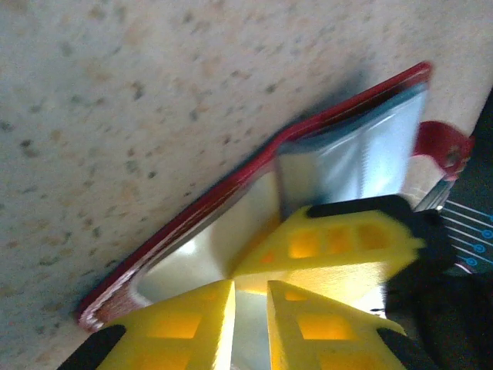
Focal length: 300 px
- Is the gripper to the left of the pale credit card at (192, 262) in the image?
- no
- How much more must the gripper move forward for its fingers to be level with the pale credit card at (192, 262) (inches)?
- ~0.4 in
